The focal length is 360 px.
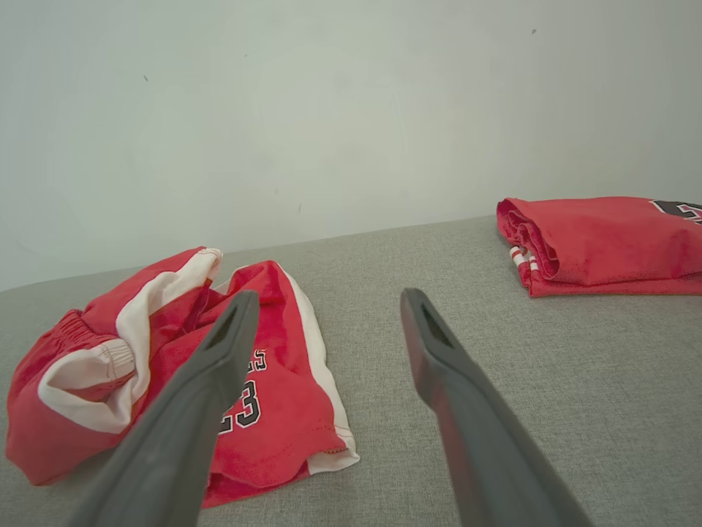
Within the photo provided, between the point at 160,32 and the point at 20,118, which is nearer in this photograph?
the point at 160,32

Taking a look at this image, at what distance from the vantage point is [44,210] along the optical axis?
660mm

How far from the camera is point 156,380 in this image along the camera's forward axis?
0.782ft

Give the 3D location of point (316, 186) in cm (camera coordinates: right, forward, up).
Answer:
(-6.1, 61.9, 13.2)

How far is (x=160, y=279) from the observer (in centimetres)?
27.0

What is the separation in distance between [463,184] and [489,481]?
59.7cm

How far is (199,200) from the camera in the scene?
0.64 m

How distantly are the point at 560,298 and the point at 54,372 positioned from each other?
13.46 inches

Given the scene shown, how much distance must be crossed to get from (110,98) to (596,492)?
0.75 meters

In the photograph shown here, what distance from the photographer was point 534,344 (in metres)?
0.25

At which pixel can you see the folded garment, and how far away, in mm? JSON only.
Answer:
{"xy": [641, 244], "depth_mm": 290}

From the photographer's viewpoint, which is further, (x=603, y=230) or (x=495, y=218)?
(x=495, y=218)

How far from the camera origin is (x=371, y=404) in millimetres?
227

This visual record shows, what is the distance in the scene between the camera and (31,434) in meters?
0.18

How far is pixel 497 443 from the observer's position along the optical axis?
0.06 metres

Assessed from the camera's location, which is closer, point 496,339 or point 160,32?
point 496,339

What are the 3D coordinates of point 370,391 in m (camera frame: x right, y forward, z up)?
(0.013, 0.235, -0.085)

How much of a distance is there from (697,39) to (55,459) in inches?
33.42
